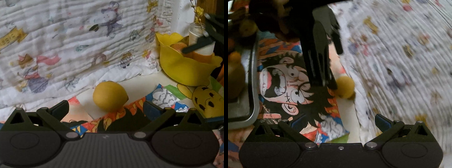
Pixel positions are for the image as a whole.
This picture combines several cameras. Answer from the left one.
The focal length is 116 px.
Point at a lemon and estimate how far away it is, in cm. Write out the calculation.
Position in the image: (110, 96)
Edge pixels: (97, 85), (122, 106)
Apparent span = sqrt((122 - 97)**2 + (106 - 85)**2) = 33 px
Physical span ~ 6.0 cm
Distance = focal length * physical span / apparent span = 116 * 6.0 / 33 = 21.1 cm
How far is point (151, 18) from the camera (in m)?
0.254
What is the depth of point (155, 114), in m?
0.106
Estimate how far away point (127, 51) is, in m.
0.275
